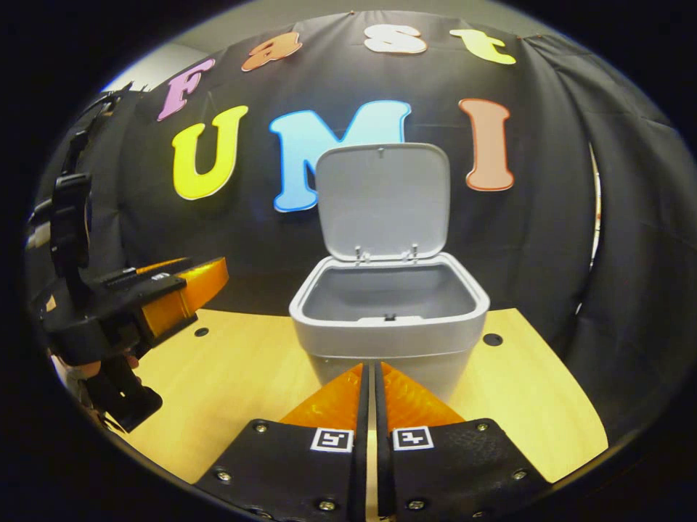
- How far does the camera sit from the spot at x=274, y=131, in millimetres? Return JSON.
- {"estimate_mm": 481}
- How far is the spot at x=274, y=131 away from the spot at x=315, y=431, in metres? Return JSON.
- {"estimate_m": 0.635}
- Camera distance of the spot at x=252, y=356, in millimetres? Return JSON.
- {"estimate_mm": 518}
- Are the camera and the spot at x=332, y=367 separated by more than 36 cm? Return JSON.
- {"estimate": false}
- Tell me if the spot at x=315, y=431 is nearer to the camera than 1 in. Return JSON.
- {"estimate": false}
